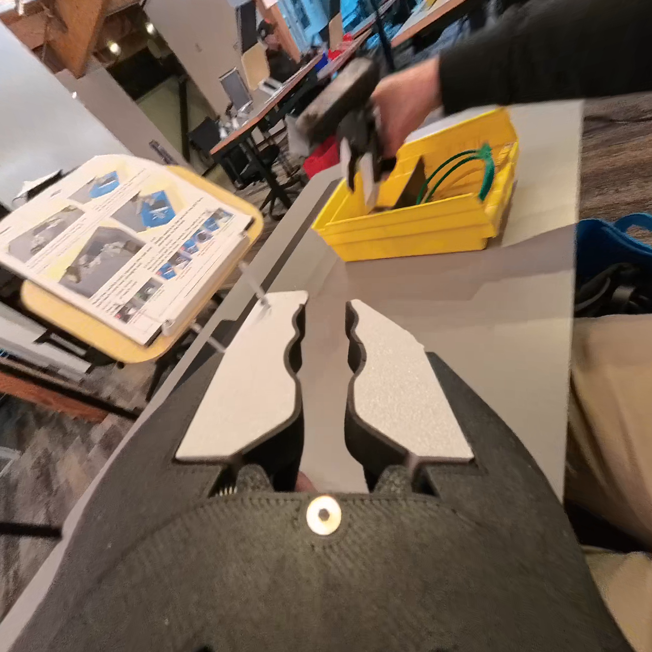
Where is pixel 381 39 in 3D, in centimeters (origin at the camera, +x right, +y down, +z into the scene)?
(69.1, -354.8, 338.4)

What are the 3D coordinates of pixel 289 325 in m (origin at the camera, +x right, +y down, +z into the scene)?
(-0.014, 0.000, 0.107)

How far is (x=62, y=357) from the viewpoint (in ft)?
10.123

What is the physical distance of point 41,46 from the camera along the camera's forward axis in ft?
15.258

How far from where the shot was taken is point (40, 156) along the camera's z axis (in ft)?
10.847

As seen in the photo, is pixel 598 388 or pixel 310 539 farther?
pixel 598 388

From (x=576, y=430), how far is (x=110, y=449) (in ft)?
8.600

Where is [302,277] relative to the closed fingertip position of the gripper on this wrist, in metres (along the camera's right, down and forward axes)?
(-0.056, -0.101, 0.493)

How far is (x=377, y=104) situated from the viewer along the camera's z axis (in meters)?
0.368

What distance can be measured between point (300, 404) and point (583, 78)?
1.445ft

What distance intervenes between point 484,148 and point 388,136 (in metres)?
0.171

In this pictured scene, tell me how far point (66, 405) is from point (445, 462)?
2989mm

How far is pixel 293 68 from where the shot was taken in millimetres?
2734

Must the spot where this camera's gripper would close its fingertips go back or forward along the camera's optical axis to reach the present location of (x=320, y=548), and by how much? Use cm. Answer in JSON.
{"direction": "back", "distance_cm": 9.8}

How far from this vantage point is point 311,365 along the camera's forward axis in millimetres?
452

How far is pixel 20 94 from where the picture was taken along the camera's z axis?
3.163 meters

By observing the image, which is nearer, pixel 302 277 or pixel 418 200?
pixel 418 200

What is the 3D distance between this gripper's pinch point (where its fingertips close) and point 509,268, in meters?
0.336

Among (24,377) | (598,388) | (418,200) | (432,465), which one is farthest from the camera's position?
(24,377)

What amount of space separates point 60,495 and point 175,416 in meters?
2.939

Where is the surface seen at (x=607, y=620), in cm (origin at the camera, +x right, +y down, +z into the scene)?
(4.2, 4.4, 4.1)

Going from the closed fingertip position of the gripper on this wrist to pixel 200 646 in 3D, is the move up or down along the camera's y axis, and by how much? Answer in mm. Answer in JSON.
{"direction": "down", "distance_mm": 53}

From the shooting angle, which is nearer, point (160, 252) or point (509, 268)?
point (509, 268)

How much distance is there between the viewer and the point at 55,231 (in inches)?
17.61

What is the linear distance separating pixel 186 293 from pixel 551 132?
26.82 inches

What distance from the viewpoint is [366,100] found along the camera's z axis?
1.166 ft

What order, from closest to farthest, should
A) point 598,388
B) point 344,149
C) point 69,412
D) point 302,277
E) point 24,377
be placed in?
point 598,388, point 344,149, point 302,277, point 24,377, point 69,412
